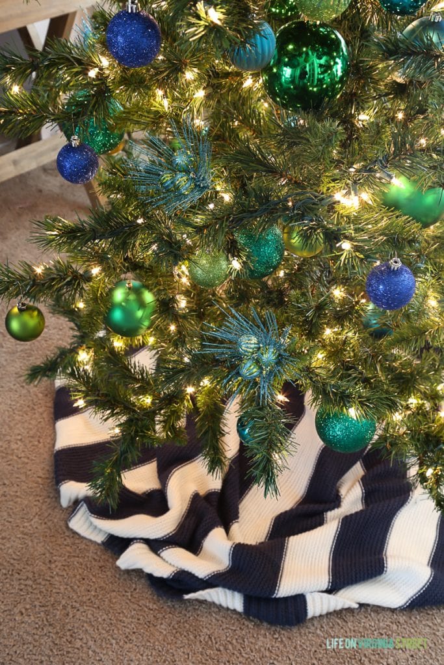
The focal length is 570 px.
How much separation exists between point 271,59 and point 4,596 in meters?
0.87

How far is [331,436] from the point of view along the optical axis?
2.53 ft

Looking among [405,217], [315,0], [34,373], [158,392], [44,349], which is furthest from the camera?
[44,349]

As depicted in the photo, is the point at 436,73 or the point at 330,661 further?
the point at 330,661

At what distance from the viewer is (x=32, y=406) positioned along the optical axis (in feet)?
3.98

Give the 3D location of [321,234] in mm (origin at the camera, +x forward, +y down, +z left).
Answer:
(625, -107, -109)

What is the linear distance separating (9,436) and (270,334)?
2.51ft

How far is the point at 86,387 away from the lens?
2.63 ft

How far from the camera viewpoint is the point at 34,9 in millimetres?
1262

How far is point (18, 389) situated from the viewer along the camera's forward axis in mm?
1247

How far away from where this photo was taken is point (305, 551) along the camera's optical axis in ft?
3.02

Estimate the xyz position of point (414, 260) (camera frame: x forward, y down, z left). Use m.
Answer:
(0.75, -0.09, -0.25)

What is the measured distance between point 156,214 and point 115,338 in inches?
10.9

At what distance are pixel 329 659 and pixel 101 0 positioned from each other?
152 cm

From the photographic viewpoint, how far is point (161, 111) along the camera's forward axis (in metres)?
0.74

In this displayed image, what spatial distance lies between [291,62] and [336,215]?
17cm

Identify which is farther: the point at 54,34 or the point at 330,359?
the point at 54,34

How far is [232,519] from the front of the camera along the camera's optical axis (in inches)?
38.6

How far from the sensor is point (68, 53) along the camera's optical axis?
2.23ft

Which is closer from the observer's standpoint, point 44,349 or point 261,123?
point 261,123

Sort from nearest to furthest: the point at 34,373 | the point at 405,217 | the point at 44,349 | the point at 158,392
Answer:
the point at 405,217 → the point at 158,392 → the point at 34,373 → the point at 44,349

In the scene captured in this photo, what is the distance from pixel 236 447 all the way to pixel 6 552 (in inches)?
17.3

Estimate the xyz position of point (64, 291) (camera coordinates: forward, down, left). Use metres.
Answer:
(0.86, -0.06, 0.24)
